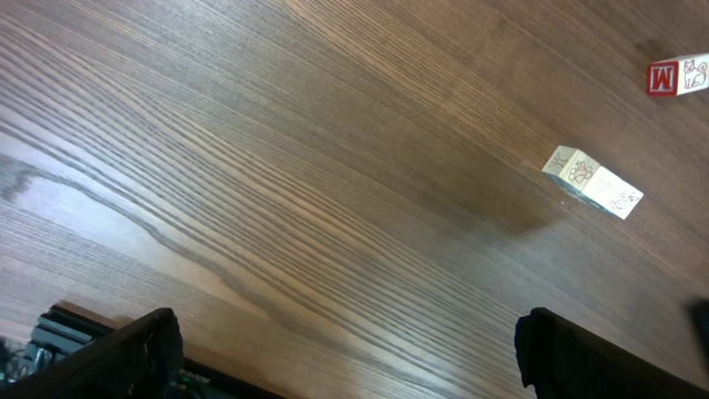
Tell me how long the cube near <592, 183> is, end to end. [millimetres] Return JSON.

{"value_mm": 94}

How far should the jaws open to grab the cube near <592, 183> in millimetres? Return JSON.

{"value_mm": 35}

